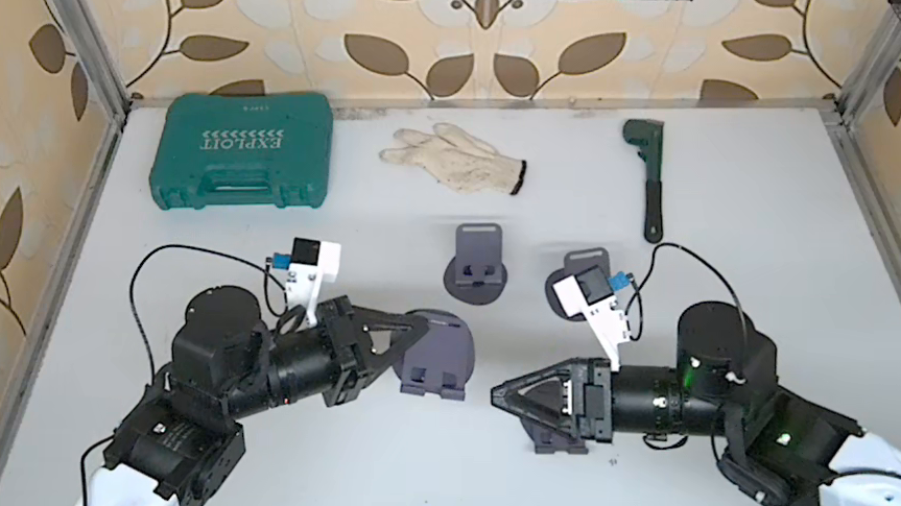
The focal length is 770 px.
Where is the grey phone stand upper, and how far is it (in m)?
(593, 262), 0.957 m
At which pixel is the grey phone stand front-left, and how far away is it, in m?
(442, 361), 0.701 m
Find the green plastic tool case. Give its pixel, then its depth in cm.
(246, 149), 110.3 cm
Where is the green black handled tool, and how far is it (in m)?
(649, 135), 1.167 m
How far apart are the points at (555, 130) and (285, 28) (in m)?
0.44
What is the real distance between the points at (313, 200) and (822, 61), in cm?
81.1
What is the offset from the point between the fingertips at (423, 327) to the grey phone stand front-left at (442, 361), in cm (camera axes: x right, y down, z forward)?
1.7, 2.8, -1.8
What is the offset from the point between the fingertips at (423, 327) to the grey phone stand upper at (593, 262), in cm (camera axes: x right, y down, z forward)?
20.8, -3.5, 23.8
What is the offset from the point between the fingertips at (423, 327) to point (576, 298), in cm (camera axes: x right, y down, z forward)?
13.6, -3.3, -4.3
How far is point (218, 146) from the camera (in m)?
1.11
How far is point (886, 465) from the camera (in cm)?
54.2
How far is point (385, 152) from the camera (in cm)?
116.6
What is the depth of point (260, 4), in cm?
112.0
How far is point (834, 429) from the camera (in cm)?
58.2
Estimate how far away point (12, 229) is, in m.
0.99
